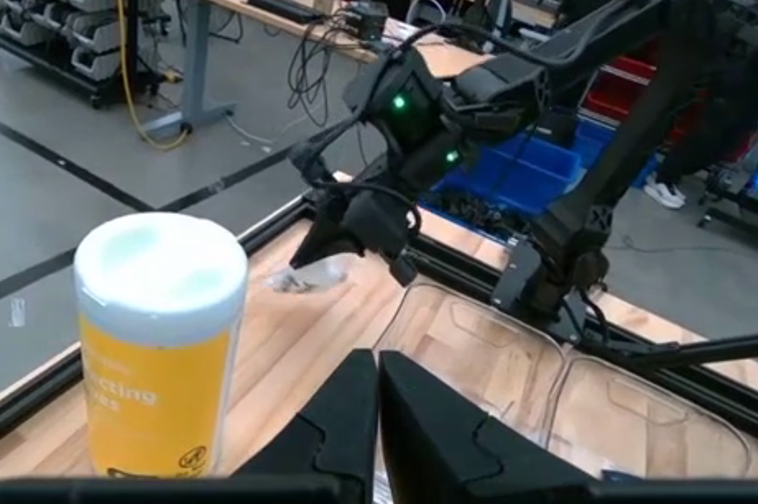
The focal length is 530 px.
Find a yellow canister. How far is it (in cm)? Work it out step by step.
Location: (158, 263)
Endpoints: (83, 345), (235, 345)
Apparent size = 235 - 83 = 152 px
Actual size ~ 9.4 cm
Depth = focal length * actual size / apparent size = 530 * 9.4 / 152 = 32.8 cm
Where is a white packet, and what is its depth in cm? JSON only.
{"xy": [313, 279], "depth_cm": 68.5}
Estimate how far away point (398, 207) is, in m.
0.503
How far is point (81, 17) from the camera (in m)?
2.598
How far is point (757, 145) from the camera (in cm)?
350.6
